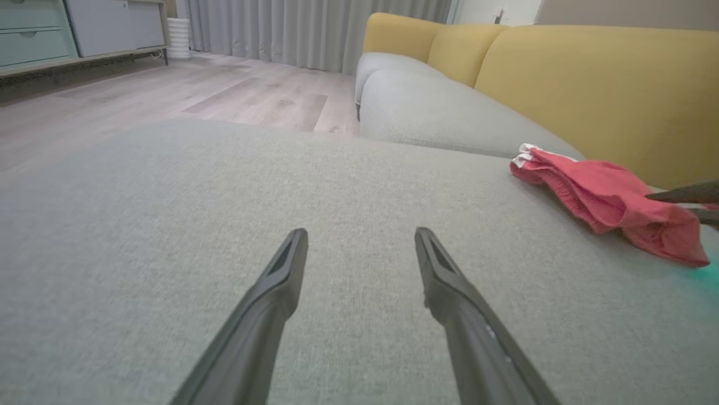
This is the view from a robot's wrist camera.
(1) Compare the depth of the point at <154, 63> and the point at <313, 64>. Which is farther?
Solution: point at <313, 64>
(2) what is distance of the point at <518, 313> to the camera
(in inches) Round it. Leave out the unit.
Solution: 8
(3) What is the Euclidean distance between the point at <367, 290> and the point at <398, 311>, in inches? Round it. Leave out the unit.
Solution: 1
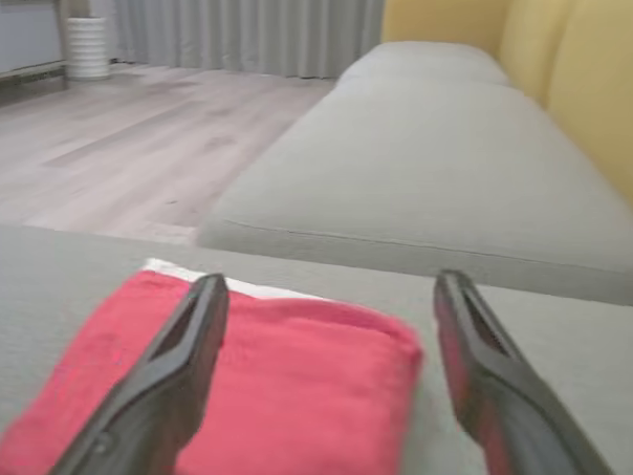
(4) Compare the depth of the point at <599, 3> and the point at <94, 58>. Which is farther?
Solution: point at <94, 58>
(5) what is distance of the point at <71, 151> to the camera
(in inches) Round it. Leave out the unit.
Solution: 76
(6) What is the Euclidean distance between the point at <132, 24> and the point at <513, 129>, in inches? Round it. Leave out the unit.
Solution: 145
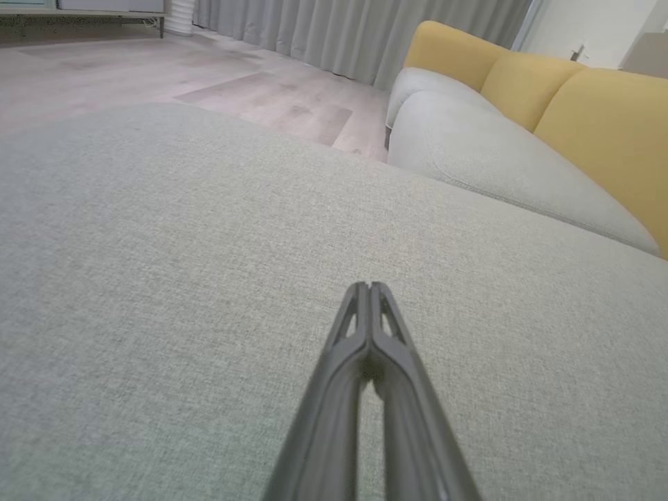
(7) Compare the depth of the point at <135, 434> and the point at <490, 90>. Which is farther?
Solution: point at <490, 90>
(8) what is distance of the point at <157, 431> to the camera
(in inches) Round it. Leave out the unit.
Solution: 5
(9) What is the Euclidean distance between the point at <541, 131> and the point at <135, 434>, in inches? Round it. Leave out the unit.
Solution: 70
